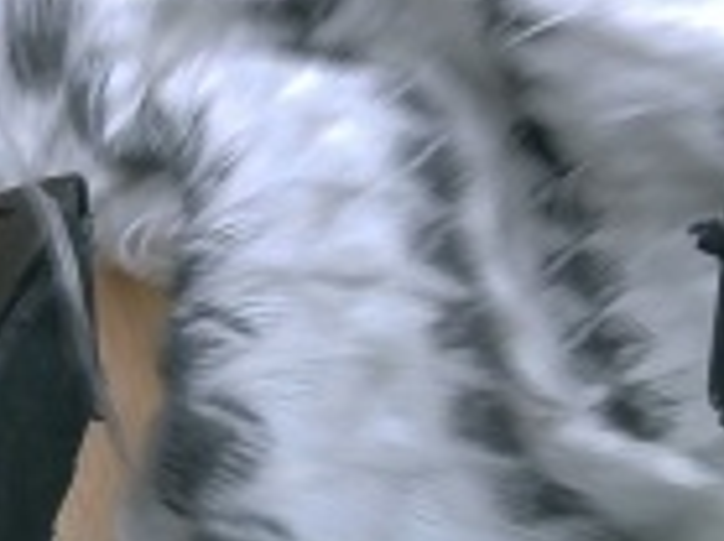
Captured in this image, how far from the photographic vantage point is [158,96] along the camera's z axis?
137mm

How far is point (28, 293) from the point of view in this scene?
81mm

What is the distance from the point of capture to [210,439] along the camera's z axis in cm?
11.4

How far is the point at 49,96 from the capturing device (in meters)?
0.147

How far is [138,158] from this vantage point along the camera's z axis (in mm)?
140

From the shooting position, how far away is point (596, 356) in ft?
0.423

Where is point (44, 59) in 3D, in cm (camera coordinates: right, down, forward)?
(-4.2, -2.8, 14.7)

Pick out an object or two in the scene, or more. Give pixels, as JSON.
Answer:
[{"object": "cloth", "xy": [460, 127]}]

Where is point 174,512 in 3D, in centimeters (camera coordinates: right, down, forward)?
(-1.9, 2.4, 11.4)

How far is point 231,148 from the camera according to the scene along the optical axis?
0.132m

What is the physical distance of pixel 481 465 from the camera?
118mm
